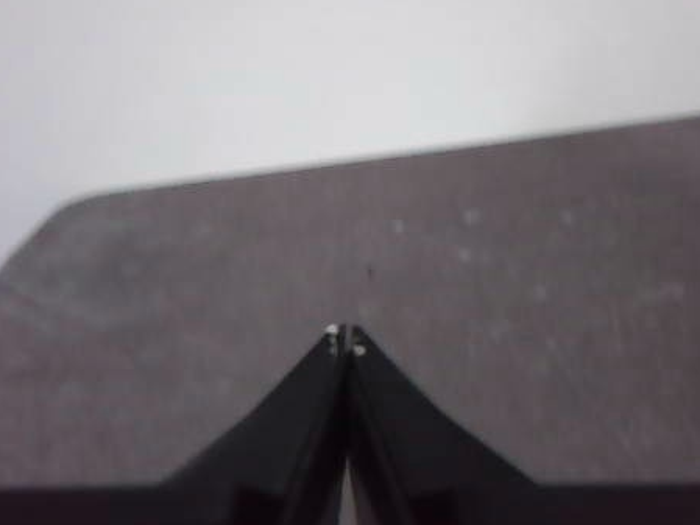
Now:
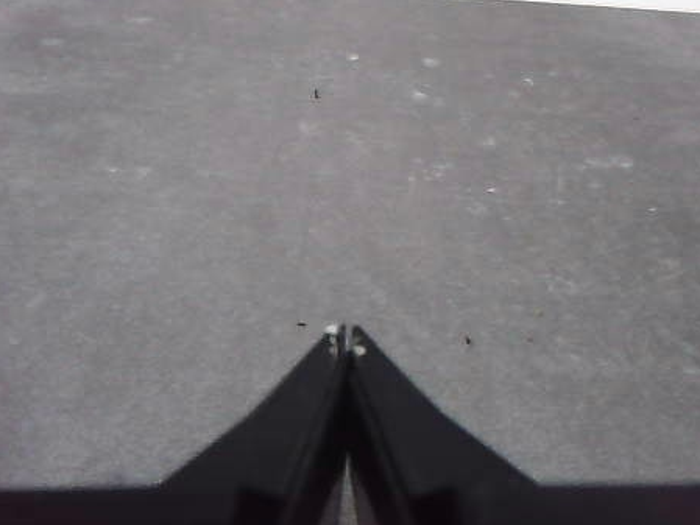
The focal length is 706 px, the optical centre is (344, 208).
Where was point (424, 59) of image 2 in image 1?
[466, 216]
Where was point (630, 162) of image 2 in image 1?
[682, 288]
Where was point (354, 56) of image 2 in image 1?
[400, 226]
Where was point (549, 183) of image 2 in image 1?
[605, 326]
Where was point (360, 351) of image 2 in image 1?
on the gripper
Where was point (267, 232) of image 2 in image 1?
hidden
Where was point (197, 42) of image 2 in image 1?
[256, 241]
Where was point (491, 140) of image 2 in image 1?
[542, 290]
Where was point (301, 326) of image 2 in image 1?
out of view
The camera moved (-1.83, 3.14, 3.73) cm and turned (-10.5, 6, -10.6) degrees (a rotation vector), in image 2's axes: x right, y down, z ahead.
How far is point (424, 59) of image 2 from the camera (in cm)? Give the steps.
Match in image 1: (466, 216)
Lens distortion: small
With the camera's turn undone = (466, 216) rotated by (10.5, -6, 10.6) degrees = (401, 102)
Shift in y = 102 - 59 = 43 px
Pixels from centre = 102 - 208 = -106 px
Depth = (focal length × move down - pixels from centre × move ahead) / shift = (706 × 3.14 - (-106) × 3.73) / 43 = (2216.84 - (-395.38)) / 43 = 2612.22 / 43 = 60.7 cm
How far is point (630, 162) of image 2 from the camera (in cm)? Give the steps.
Match in image 1: (682, 288)
Lens distortion: small
With the camera's turn undone = (682, 288) rotated by (10.5, -6, 10.6) degrees = (585, 209)
Shift in y = 209 - 162 = 47 px
Pixels from centre = 209 - 208 = 1 px
Depth = (focal length × move down - pixels from centre × move ahead) / shift = (706 × 3.14 - 1 × 3.73) / 47 = (2216.84 - 3.73) / 47 = 2213.11 / 47 = 47.1 cm
